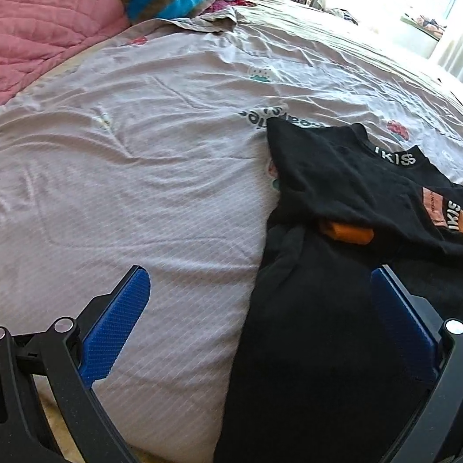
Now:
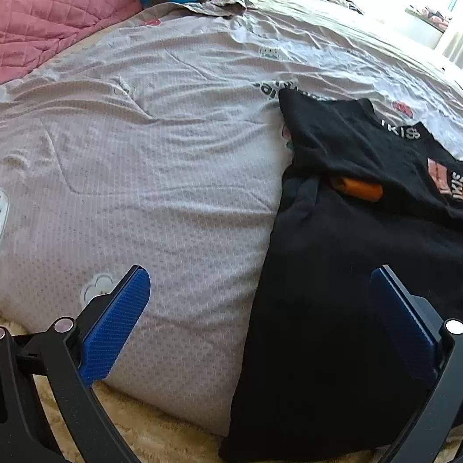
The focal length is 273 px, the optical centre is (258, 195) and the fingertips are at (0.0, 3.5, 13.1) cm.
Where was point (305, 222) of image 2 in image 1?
[288, 280]
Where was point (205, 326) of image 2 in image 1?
[186, 386]
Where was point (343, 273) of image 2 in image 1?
[326, 332]
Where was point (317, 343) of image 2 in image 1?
[297, 402]
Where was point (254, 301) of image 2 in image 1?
[234, 362]
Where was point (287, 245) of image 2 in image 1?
[268, 308]
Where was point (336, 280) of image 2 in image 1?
[319, 340]
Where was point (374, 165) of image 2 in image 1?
[365, 203]
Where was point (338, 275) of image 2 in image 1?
[321, 334]
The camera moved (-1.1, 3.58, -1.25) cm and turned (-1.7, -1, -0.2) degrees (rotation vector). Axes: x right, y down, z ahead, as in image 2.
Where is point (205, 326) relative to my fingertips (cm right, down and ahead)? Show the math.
In image 1: (186, 386)
Lens distortion: too large to triangulate
Estimated depth ≈ 15.6 cm
Right of the camera ≈ -3.3 cm
Down from the camera ≈ 8.3 cm
From the fingertips = (right, down, depth) − fingertips = (-3.3, 8.3, 15.6) − (0.0, 3.5, 13.1) = (-3.3, 4.8, 2.5) cm
Between the fingers? no
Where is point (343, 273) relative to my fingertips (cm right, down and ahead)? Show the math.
In image 1: (326, 332)
Lens distortion: too large to triangulate
Estimated depth ≈ 18.5 cm
Right of the camera ≈ 6.1 cm
Down from the camera ≈ 5.7 cm
From the fingertips = (right, down, depth) − fingertips = (6.1, 5.7, 18.5) − (0.0, 3.5, 13.1) = (6.1, 2.2, 5.4) cm
Between the fingers? no
